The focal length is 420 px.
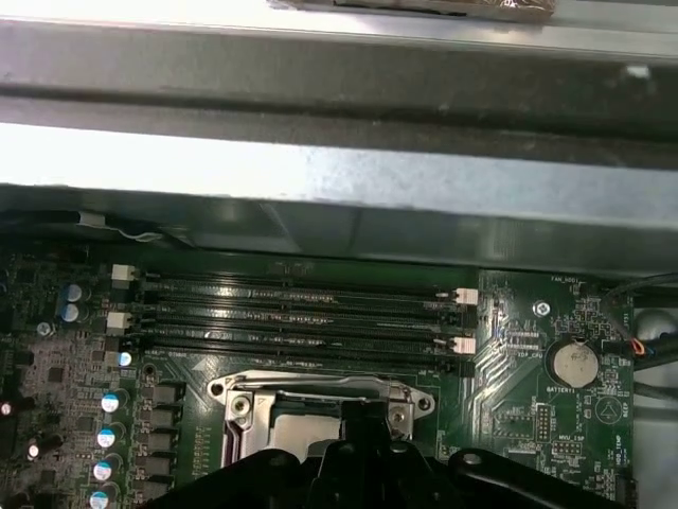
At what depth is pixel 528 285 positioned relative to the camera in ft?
0.635

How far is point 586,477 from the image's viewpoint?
0.187 metres

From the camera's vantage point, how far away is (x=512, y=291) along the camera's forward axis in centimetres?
19.4

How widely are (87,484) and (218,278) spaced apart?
10.8 cm

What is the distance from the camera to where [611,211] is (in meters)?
0.047

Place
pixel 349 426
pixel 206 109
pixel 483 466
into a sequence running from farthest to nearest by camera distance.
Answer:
pixel 349 426 → pixel 483 466 → pixel 206 109

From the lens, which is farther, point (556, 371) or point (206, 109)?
point (556, 371)

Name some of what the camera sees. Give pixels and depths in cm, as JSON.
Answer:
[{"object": "cover", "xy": [304, 433], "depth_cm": 18.1}, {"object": "case wall", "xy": [339, 171], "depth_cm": 4.7}]

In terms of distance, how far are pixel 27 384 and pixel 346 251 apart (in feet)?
0.518

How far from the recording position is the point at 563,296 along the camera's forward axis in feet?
0.636

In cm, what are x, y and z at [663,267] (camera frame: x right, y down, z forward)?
(12.9, 0.3, 16.3)

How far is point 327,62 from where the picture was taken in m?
0.047

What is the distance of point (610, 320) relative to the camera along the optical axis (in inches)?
7.55

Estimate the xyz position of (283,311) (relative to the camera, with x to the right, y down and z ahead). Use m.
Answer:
(-0.024, 0.024, 0.192)

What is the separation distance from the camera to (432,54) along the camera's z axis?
0.153 ft

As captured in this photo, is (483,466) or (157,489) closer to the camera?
(483,466)

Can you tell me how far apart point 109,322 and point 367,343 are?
0.110m

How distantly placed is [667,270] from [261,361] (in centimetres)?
17.4
